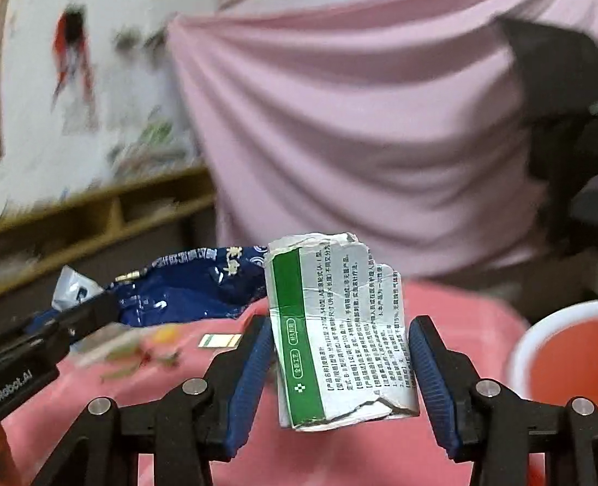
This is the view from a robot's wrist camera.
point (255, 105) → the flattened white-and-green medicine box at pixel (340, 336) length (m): 1.153
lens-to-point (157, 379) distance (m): 0.295
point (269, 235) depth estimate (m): 1.198
